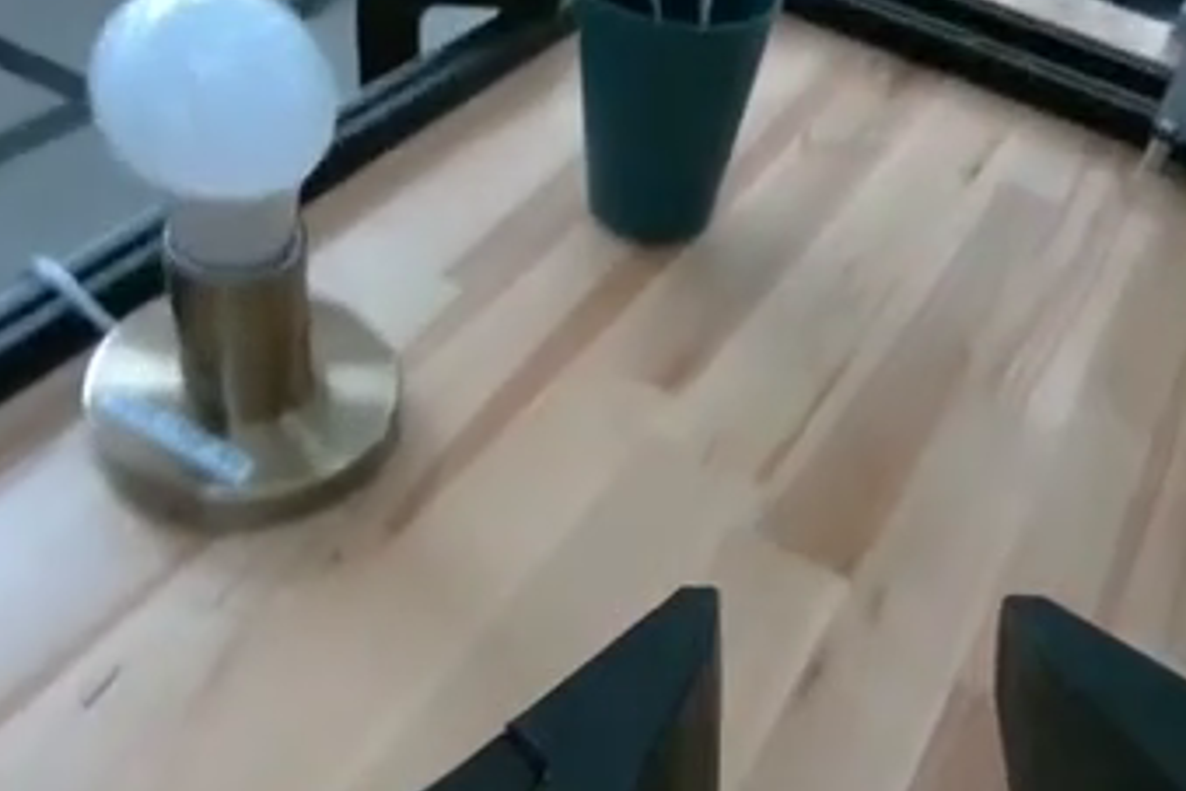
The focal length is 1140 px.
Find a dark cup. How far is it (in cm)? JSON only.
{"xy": [666, 68], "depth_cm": 42.3}
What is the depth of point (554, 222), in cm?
49.4
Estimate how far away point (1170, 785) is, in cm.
6.9
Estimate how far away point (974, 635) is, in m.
0.375
